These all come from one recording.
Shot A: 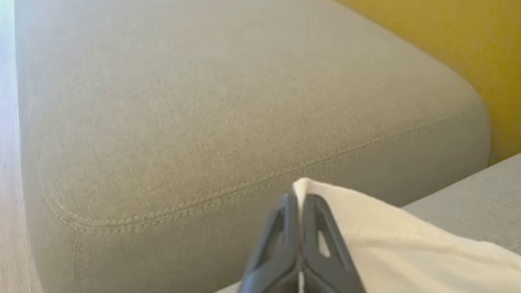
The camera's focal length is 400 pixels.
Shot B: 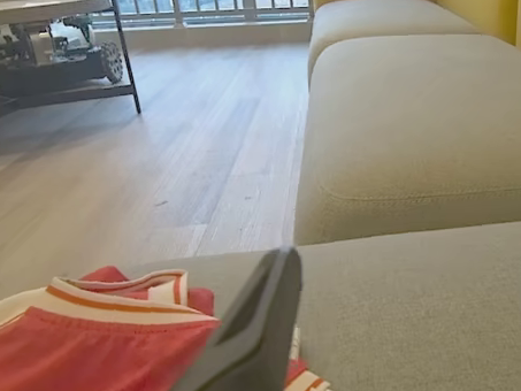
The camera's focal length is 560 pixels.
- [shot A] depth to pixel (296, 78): 48.4 cm
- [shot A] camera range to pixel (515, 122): 53.8 cm
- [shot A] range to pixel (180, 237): 36.0 cm
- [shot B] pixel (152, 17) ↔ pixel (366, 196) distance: 366.3 cm
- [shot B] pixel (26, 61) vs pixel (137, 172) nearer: pixel (137, 172)
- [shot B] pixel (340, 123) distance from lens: 90.4 cm
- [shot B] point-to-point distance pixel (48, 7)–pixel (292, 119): 86.3 cm
